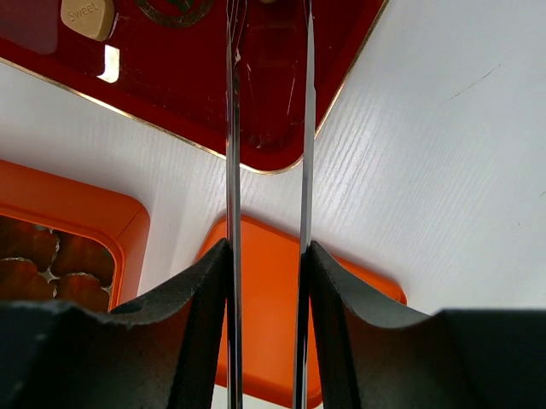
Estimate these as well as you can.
How much distance separates the camera from the tray at <265, 94>? Report lengths in millimetres. No need to be exact. Answer: 224
How far from the camera would you say pixel <100, 132> is? Report lengths in millimetres. No need to be exact. Answer: 235
quick q: pixel <171, 106> under 400 millimetres from the cam? Reply YES or NO. Answer: YES.
Between the tray at <265, 94> and pixel <167, 20>, how far is it? Report lengths in millimetres. No need to be exact. Answer: 75
How far is pixel <203, 77> from me, looking through this camera? Report lengths in millimetres. No need to be exact. Answer: 219
